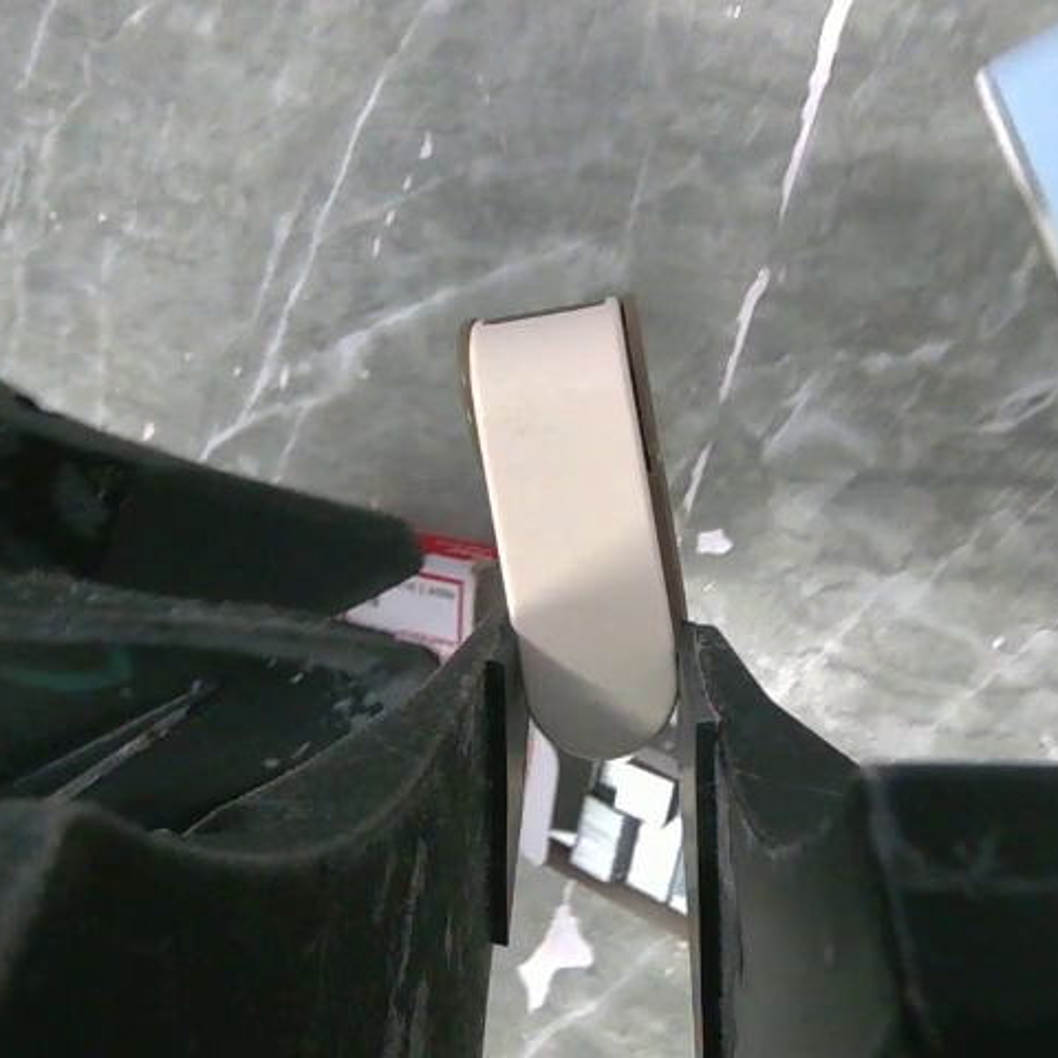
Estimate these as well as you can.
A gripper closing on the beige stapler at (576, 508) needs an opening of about twenty-five millimetres.
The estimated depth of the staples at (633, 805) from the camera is two hundred thirty-five millimetres.
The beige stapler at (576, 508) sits one hundred thirty-four millimetres from the camera.
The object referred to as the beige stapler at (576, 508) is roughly sixty-four millimetres long.
